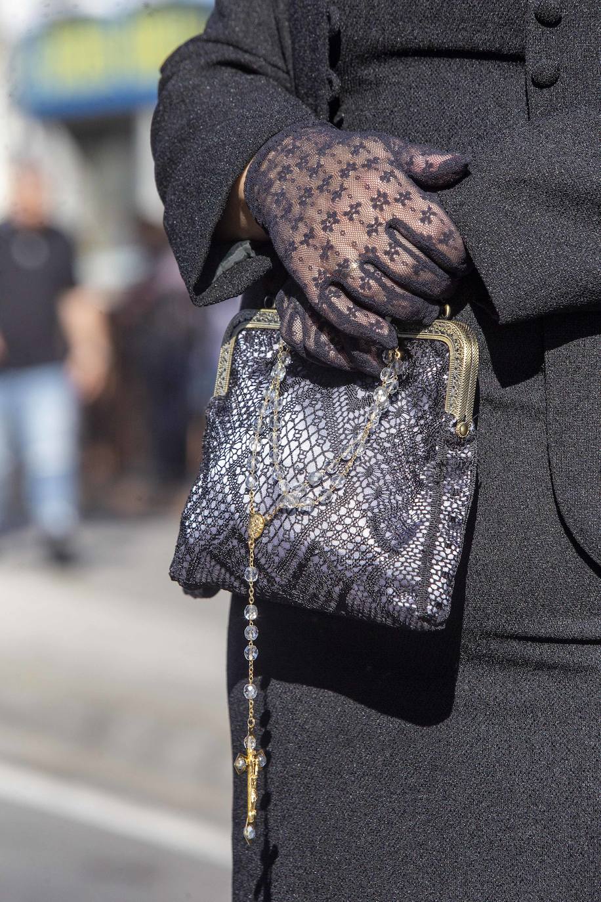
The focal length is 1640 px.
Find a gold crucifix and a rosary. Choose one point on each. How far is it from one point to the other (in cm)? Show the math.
Gold crucifix: pixel (251, 779), depth ≈ 105.7 cm
Rosary: pixel (302, 501), depth ≈ 99.3 cm
Gap across the image ≈ 18.4 cm
Depth gap = 105.7 - 99.3 = 6.4 cm
Distance = √(gap across the image² + depth gap²) = √(18.4² + 6.4²) = 19.5 cm
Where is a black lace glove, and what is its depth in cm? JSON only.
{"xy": [356, 234], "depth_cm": 96.7}
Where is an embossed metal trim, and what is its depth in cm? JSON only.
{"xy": [434, 332], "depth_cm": 99.9}
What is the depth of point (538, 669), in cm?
102.3
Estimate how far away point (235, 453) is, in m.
1.038
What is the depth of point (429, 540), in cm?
96.0
